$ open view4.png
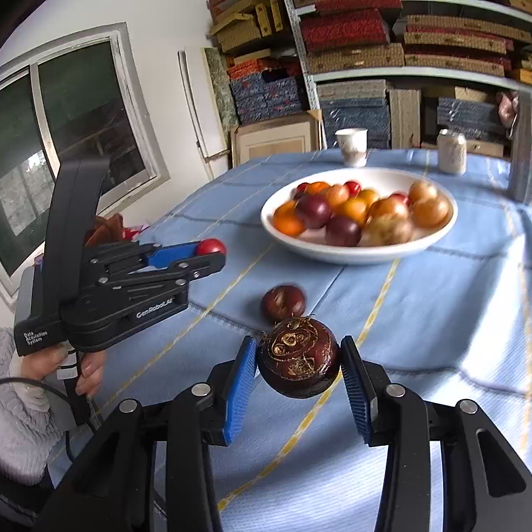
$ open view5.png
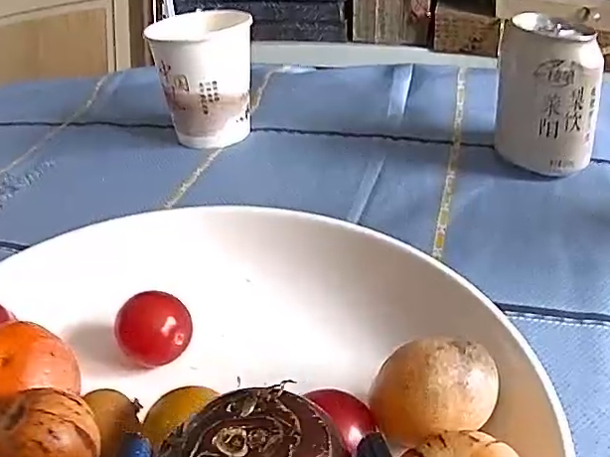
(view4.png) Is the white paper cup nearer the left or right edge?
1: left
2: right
2: right

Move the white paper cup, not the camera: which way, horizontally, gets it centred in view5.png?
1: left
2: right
2: right

